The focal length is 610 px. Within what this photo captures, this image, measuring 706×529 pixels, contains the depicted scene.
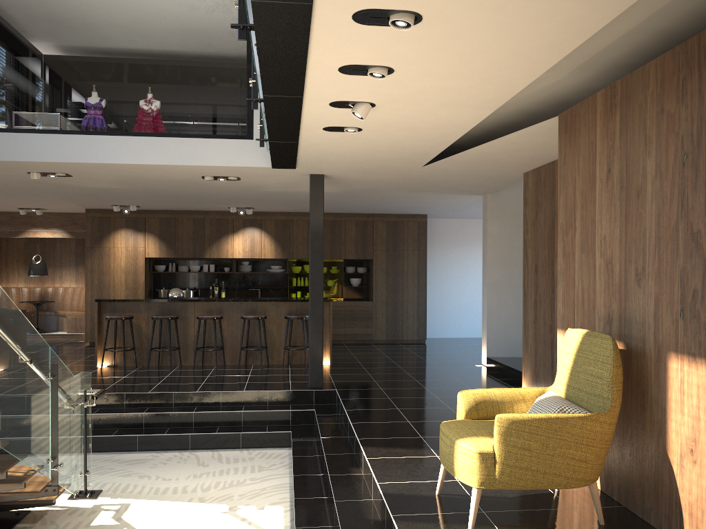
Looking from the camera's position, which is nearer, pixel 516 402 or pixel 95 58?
pixel 516 402

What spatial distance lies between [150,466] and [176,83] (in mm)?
26558

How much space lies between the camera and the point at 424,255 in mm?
12830

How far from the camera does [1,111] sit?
91.5ft

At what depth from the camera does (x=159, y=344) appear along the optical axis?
30.6 ft

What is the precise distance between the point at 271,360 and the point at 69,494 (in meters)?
4.39

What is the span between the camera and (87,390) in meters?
5.48

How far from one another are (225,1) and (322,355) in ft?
73.1

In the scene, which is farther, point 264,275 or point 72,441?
point 264,275

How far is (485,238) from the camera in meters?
9.62

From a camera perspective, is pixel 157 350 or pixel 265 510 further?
pixel 157 350

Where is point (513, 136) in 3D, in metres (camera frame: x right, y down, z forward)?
(1.45, -1.23, 5.51)

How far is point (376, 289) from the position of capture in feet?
41.7

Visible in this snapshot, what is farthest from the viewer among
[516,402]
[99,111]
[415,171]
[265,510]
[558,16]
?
[99,111]

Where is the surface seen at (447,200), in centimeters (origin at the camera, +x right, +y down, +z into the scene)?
(160, -123, 1034)

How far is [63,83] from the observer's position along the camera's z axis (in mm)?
29603

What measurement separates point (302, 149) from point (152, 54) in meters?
26.8

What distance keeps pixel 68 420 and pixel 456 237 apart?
33.1 ft

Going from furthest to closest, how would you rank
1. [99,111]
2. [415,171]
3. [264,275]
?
[99,111] → [264,275] → [415,171]

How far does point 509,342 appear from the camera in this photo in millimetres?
9502

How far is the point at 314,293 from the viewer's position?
25.2 feet

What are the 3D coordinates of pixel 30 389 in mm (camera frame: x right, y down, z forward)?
(-2299, 833, 4361)

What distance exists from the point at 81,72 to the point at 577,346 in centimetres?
3135
